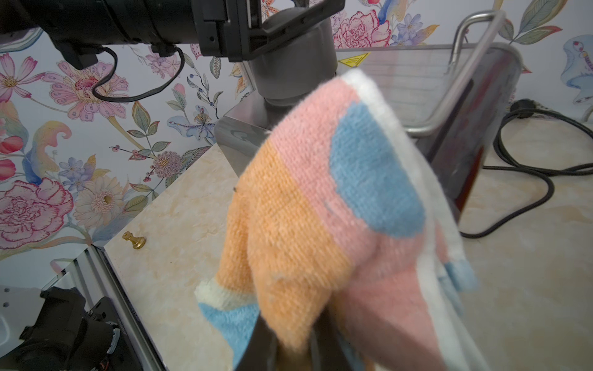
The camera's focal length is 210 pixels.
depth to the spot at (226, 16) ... 13.5 centimeters.
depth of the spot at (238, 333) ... 9.0 centimeters.
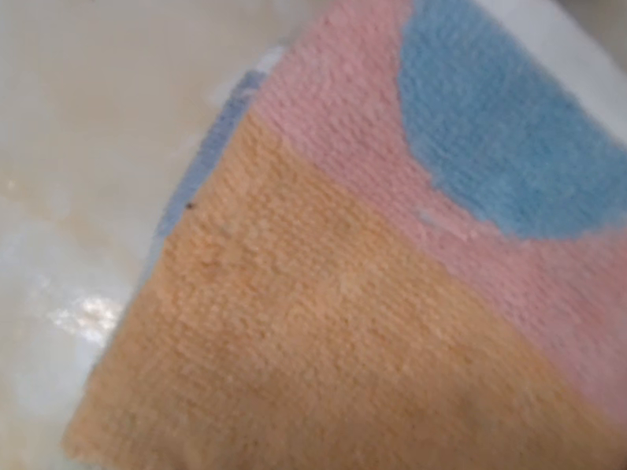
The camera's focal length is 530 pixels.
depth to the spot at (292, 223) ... 8.0 centimeters.
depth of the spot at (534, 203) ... 7.4 centimeters.
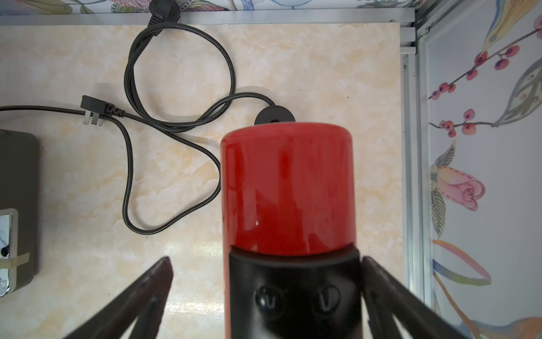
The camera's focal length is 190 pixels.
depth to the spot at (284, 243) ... 8.5 centimeters.
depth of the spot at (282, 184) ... 8.8 centimeters.
